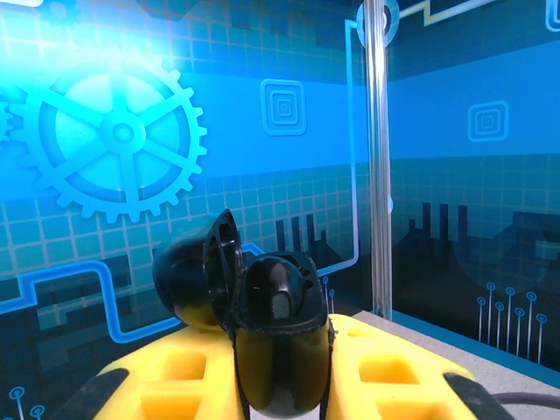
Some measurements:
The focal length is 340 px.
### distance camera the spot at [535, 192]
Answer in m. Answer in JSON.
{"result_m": 0.629}

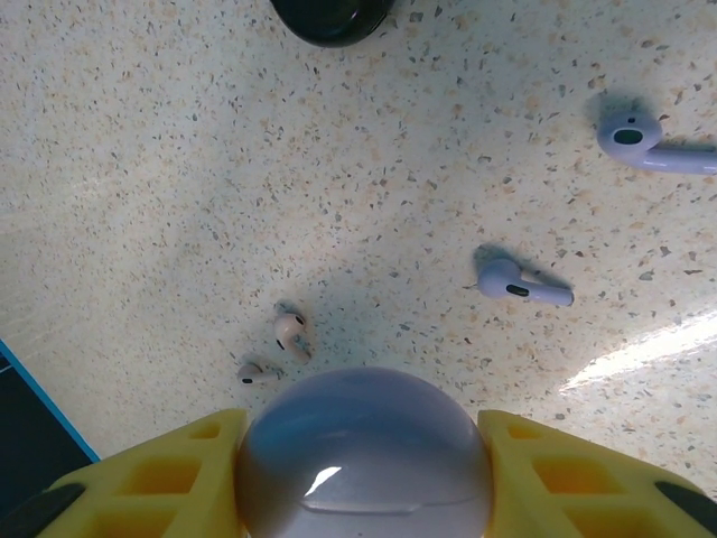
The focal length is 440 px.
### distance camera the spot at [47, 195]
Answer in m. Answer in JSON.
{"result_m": 0.324}

